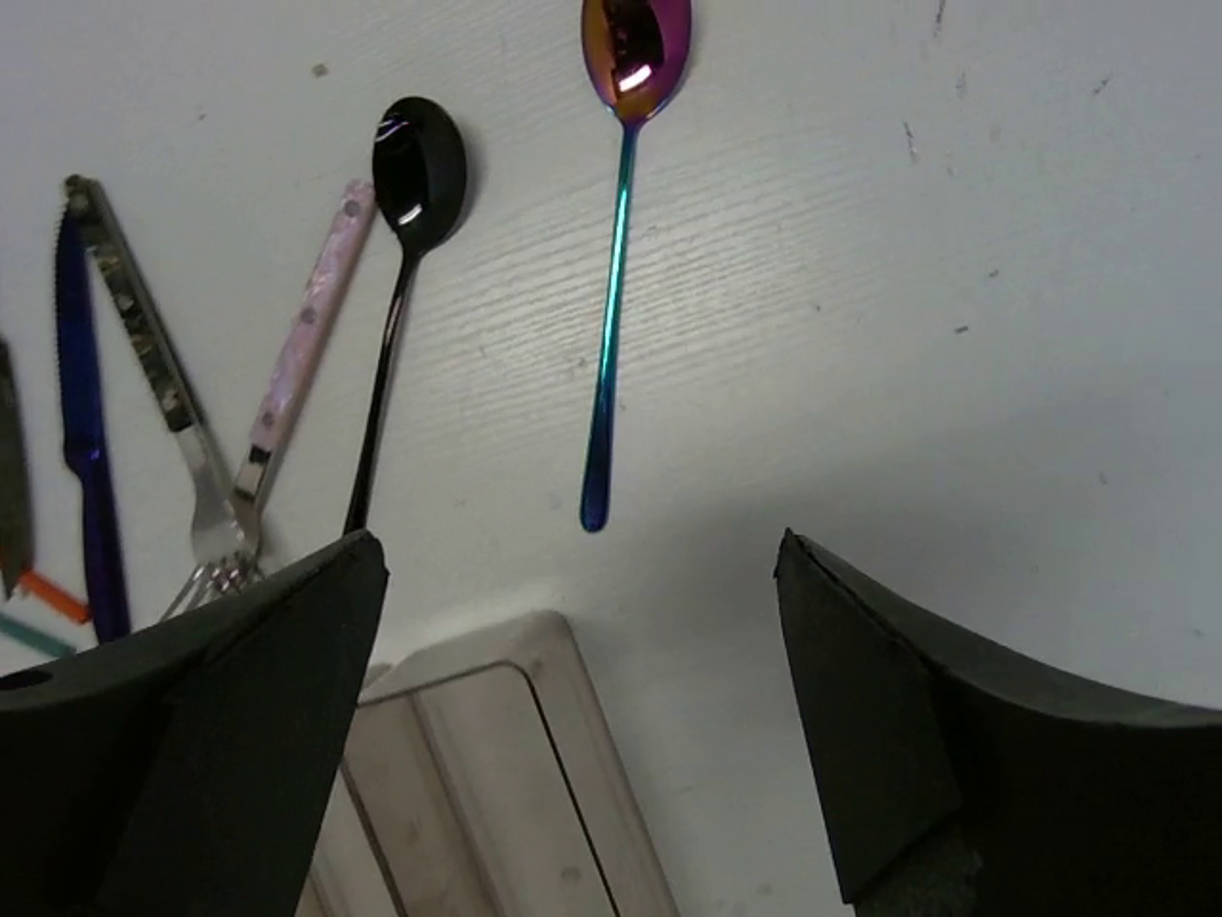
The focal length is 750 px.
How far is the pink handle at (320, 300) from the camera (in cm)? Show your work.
Real size ≈ 14.1 cm
Endpoints: (245, 496), (367, 181)
Size in pixels = √((367 - 245)² + (496 - 181)²) = 338 px
Depth = focal length × real size / size in pixels = 750 × 14.1 / 338 = 31.3 cm
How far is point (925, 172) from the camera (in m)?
0.264
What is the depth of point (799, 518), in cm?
28.6
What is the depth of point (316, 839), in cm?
11.8
